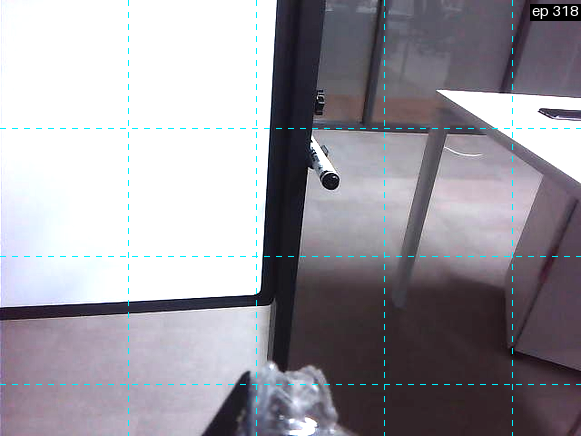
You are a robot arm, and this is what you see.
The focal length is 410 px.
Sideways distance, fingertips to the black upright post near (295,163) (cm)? Right 0.3 cm.
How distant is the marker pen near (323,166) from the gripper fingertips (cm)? 27.1 cm.
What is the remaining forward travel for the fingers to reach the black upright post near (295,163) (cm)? 29.0 cm.
